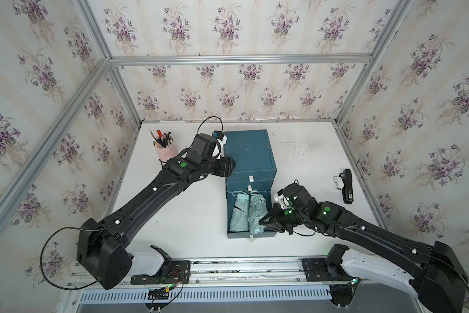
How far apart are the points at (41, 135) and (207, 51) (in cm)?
69.0
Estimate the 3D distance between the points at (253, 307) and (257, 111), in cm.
90.7
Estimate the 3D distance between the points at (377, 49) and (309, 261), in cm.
92.3
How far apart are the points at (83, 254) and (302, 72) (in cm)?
107.3
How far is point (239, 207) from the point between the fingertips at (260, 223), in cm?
12.9
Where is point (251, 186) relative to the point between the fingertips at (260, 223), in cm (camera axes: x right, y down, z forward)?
-2.8, -11.6, 7.5
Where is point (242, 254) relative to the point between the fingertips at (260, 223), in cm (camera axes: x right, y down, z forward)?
-6.3, 12.6, 2.5
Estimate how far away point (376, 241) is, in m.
0.483
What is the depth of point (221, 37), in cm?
92.2
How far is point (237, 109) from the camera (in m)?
1.214
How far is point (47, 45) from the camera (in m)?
0.667
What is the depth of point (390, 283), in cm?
52.5
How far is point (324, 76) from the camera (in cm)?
106.9
